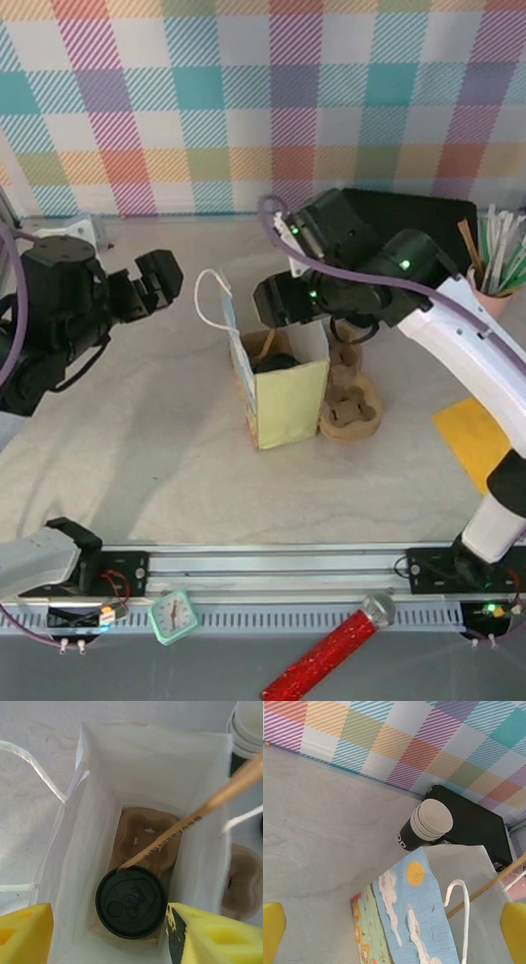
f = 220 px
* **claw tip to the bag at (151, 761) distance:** 15.9cm
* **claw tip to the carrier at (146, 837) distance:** 32.3cm
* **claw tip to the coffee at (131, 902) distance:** 17.2cm
